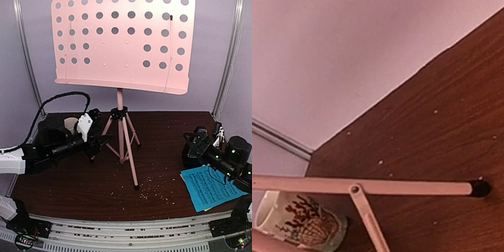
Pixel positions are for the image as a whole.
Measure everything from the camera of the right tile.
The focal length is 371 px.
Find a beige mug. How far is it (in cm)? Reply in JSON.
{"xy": [301, 221], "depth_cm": 58.2}
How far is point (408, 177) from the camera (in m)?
0.538
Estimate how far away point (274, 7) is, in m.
0.662
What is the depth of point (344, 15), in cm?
63.9
